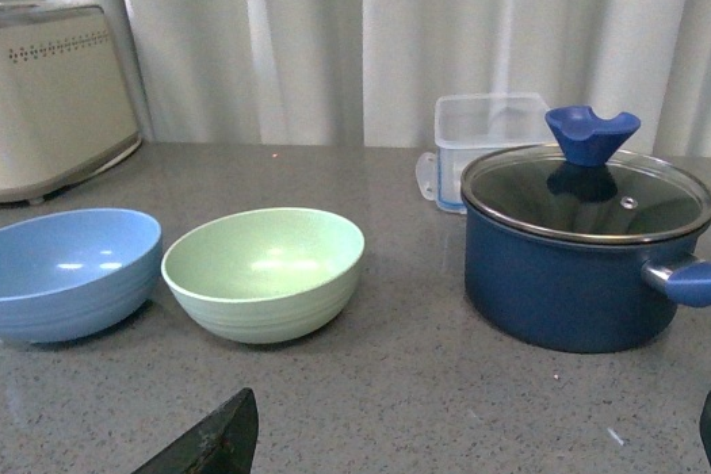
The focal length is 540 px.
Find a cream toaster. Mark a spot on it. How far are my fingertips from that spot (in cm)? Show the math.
Where the fingertips would meet: at (466, 404), depth ~ 10.0 cm
Cream toaster: at (64, 123), depth ~ 59.2 cm
Ahead = object depth - fingertip depth = 59.2 - 10.0 = 49.2 cm
Right of the fingertips ~ -40.7 cm
Down from the fingertips ~ -19.9 cm
Total distance = sqrt(ahead**2 + right**2 + down**2) = sqrt(49.2**2 + (-40.7)**2 + (-19.9)**2) = 66.9 cm
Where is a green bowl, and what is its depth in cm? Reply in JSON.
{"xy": [266, 275], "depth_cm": 41.8}
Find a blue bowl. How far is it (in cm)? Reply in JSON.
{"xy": [73, 272], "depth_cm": 41.6}
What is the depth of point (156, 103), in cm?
73.8
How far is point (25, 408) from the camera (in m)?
0.315
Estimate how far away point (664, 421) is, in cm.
30.3
